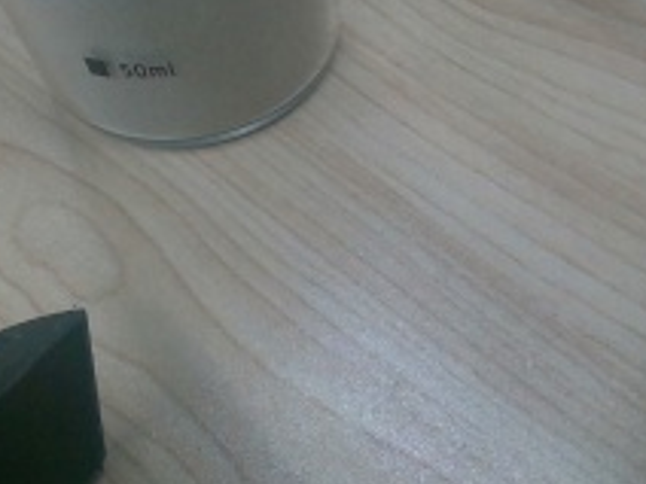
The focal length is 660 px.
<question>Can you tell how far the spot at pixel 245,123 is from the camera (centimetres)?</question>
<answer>Approx. 11.8 centimetres</answer>
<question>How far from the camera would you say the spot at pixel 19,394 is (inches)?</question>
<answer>Approx. 2.6 inches</answer>
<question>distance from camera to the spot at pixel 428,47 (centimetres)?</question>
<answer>Approx. 13.0 centimetres</answer>
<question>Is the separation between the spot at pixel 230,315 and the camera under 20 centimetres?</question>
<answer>Yep</answer>
